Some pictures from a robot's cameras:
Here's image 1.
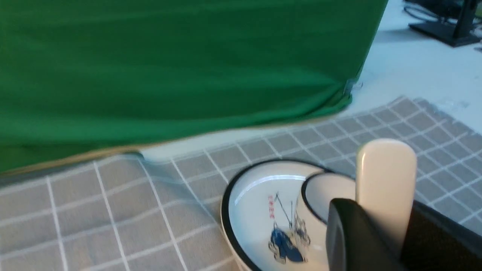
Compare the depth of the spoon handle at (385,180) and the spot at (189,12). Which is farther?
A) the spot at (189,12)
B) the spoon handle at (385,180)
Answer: A
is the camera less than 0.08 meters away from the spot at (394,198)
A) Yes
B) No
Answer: B
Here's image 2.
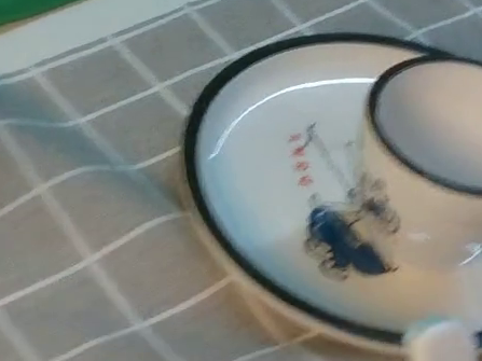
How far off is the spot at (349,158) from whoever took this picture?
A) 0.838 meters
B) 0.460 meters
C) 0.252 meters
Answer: B
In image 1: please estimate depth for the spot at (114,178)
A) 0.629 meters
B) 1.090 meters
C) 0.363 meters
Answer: C
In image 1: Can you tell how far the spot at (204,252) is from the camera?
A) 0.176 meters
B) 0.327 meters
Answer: B
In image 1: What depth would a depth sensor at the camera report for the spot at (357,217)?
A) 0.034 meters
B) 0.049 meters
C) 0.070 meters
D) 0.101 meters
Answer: D
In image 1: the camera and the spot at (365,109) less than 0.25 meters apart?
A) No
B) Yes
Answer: A
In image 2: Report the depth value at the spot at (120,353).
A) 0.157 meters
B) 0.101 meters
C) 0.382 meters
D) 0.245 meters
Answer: C
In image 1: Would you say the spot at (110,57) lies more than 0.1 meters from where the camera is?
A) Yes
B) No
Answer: A
